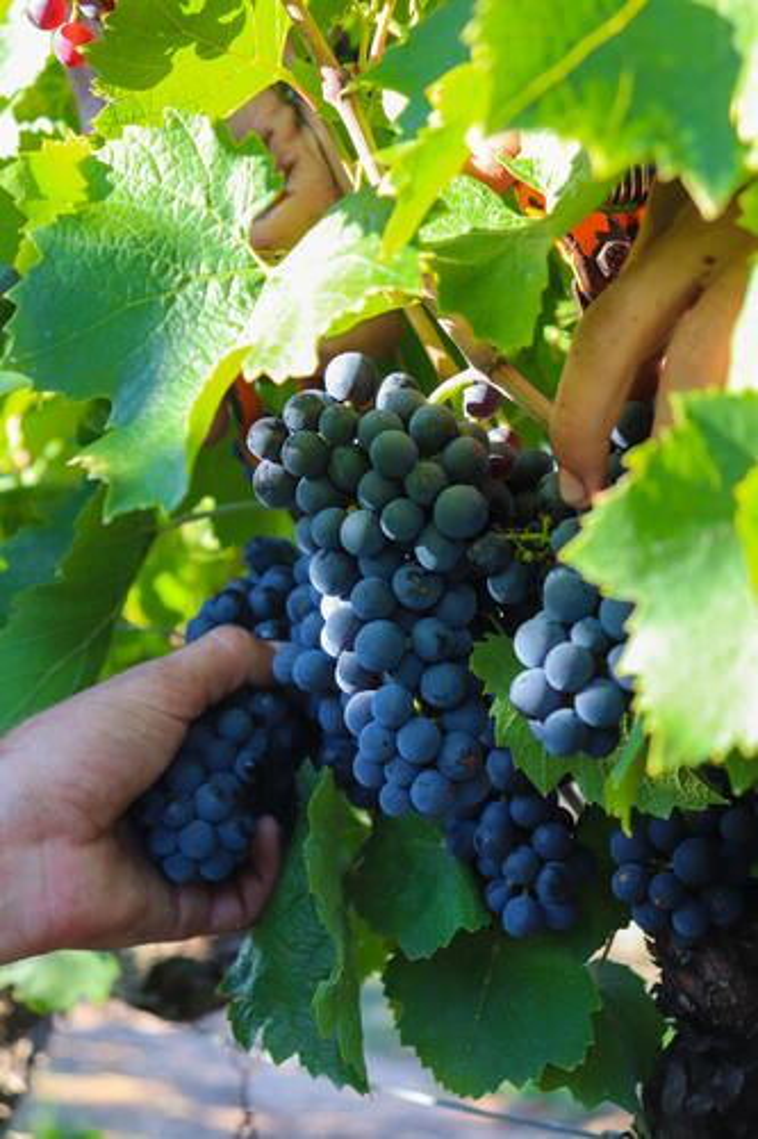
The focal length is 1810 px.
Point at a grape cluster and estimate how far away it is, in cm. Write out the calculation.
Location: (390, 572)
Edges: (353, 354), (426, 814)
Span in pixels = sqrt((426 - 353)^2 + (814 - 354)^2) = 466 px
Real span: about 13.4 cm
Depth = focal length * real span / span in pixels = 1810 * 13.4 / 466 = 52.0 cm
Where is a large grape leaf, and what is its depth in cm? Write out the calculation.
Location: (290, 973)
Edges: (292, 1055), (301, 773)
Span in pixels = sqrt((301 - 292)^2 + (1055 - 773)^2) = 282 px
Real span: about 10.0 cm
Depth = focal length * real span / span in pixels = 1810 * 10.0 / 282 = 64.2 cm
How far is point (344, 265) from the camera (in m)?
0.45
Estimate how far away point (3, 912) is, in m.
0.62
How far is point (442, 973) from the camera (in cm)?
60.9
